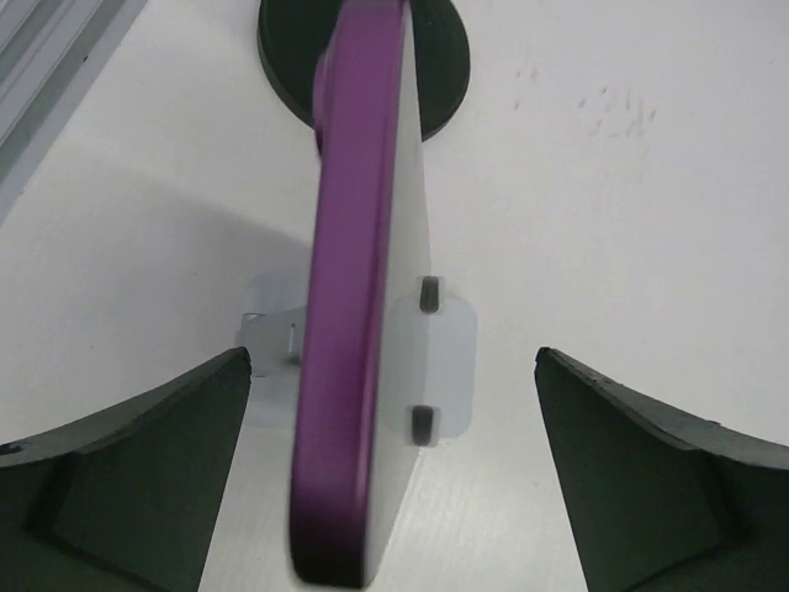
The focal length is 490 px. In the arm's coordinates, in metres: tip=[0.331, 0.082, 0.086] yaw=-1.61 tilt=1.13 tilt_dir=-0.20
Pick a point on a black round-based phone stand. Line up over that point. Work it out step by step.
Black round-based phone stand: pixel (294, 27)
Spot straight below the gripper: (340, 375)
Error right in the picture ~ -0.031 m
Error up in the picture ~ 0.159 m
Picture right, in the arm's axes = (cos(yaw), sin(yaw)) = (cos(-1.61), sin(-1.61)) = (-0.039, -0.999)
Picture up, in the arm's axes = (-sin(yaw), cos(yaw)) = (0.999, -0.039)
Move = error right * picture right + error up * picture up = -0.031 * (-0.039, -0.999) + 0.159 * (0.999, -0.039) = (0.160, 0.025) m
Goal = tip + move = (0.331, 0.082) + (0.160, 0.025) = (0.491, 0.107) m
Length of the move = sqrt(0.160**2 + 0.025**2) = 0.162 m
Lined up already (within 0.02 m)? 0.162 >= 0.02, so no
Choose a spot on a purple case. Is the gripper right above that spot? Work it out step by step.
Purple case: pixel (351, 461)
Spot straight below the gripper: (340, 375)
Error right in the picture ~ -0.033 m (measured parallel to the ground, though from here the point appears right of the landing spot)
Error up in the picture ~ -0.021 m
Picture right, in the arm's axes = (cos(yaw), sin(yaw)) = (cos(-1.61), sin(-1.61)) = (-0.039, -0.999)
Picture up, in the arm's axes = (-sin(yaw), cos(yaw)) = (0.999, -0.039)
Move = error right * picture right + error up * picture up = -0.033 * (-0.039, -0.999) + (-0.021) * (0.999, -0.039) = (-0.020, 0.034) m
Goal = tip + move = (0.331, 0.082) + (-0.020, 0.034) = (0.311, 0.116) m
Length of the move = sqrt((-0.020)**2 + 0.034**2) = 0.039 m
Lined up (within 0.02 m)? 0.039 >= 0.02, so no
